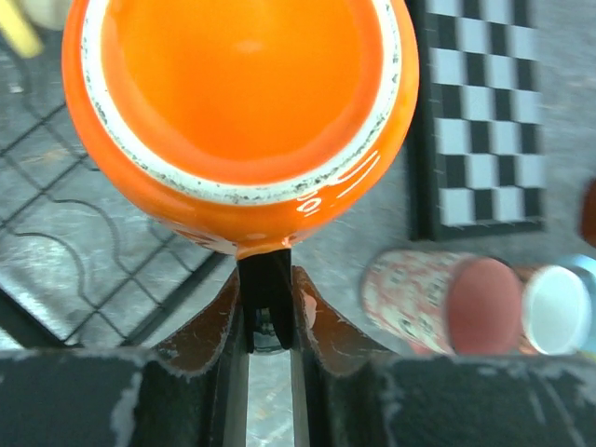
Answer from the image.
> From this vantage point, how far off is pixel <338, 289>?
Approx. 0.403 m
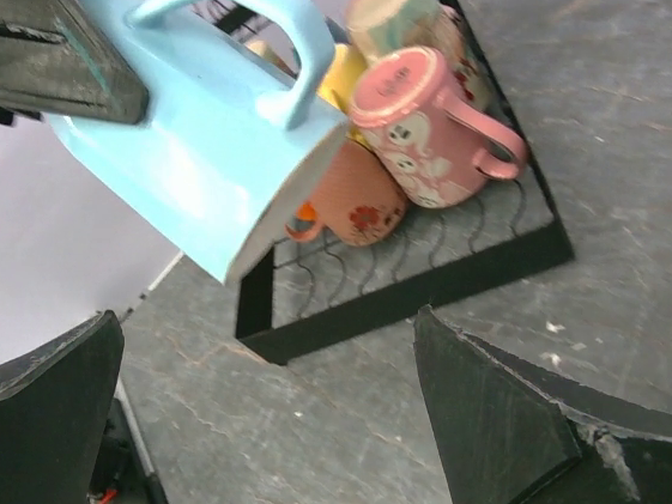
> From this vantage point, how far off is pixel <301, 457>?
Approx. 0.445 m
